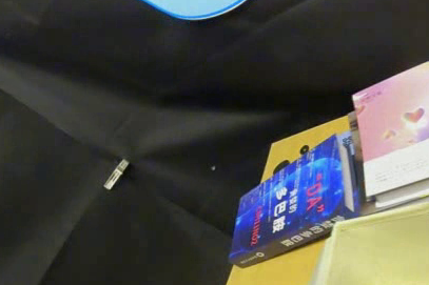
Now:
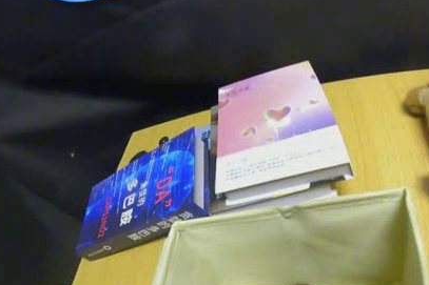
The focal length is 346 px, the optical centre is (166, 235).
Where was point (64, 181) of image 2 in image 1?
[208, 194]
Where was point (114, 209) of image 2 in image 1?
[265, 218]
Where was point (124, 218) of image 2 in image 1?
[277, 225]
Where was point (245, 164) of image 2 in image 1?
[391, 167]
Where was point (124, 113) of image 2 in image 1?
[257, 125]
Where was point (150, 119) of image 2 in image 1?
[285, 129]
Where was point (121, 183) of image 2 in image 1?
[270, 192]
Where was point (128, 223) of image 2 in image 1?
[281, 230]
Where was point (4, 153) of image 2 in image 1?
[148, 169]
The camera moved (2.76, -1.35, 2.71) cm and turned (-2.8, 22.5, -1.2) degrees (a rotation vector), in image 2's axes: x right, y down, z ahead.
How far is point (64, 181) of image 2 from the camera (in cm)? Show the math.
Same point in image 1: (208, 194)
Lens distortion: too large to triangulate
Depth by eye ≈ 96.6 cm
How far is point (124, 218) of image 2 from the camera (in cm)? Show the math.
Same point in image 1: (277, 225)
Lens distortion: too large to triangulate
Depth by eye ≈ 57.1 cm
